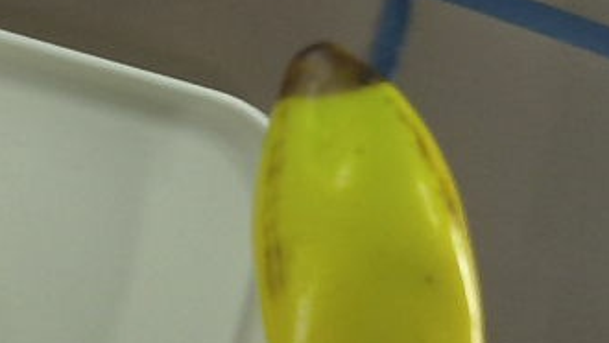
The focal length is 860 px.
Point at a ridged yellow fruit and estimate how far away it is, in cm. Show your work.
Position in the image: (364, 251)
Endpoints: (259, 280), (472, 258)
Span in the image = √((472 - 259)² + (280 - 258)²) = 214 px
True span ≈ 3.1 cm
Depth = focal length × true span / span in the image = 860 × 3.1 / 214 = 12.5 cm
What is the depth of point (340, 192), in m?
0.12
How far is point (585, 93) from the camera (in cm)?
25.9
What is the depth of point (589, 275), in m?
0.26
